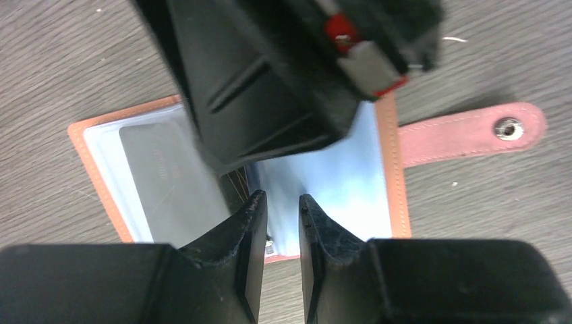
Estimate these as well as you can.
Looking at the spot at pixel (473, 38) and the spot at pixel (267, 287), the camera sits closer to the spot at pixel (473, 38).
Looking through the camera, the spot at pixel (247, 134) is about 96 mm away.
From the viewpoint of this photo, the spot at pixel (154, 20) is 77 mm away.
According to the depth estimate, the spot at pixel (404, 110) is 137 mm from the camera.
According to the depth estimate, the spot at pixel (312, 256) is 72 mm from the camera.
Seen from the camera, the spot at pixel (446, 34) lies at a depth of 124 mm.
